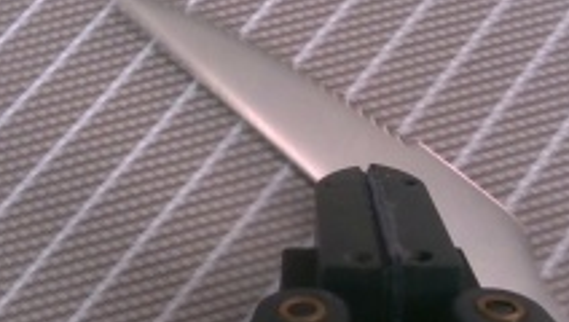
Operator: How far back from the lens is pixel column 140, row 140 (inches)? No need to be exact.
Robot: about 5 inches
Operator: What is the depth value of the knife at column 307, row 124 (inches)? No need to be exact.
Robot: about 5 inches
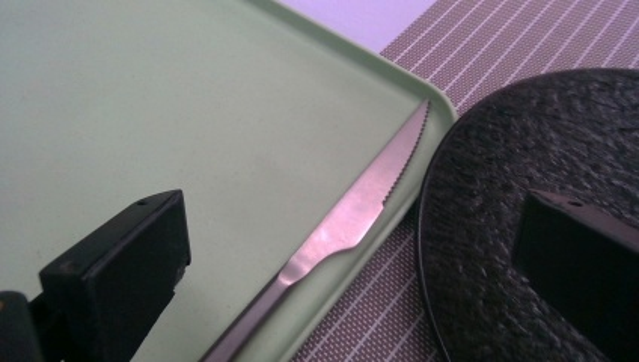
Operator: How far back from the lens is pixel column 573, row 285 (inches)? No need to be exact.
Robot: about 3 inches
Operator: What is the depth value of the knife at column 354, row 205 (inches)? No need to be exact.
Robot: about 7 inches
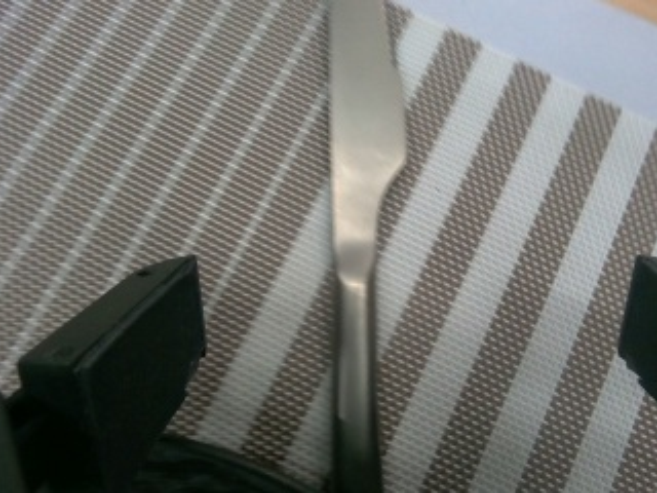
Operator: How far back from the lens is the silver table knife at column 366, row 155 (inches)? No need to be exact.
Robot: about 5 inches
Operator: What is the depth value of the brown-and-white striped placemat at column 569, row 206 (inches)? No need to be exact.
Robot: about 5 inches
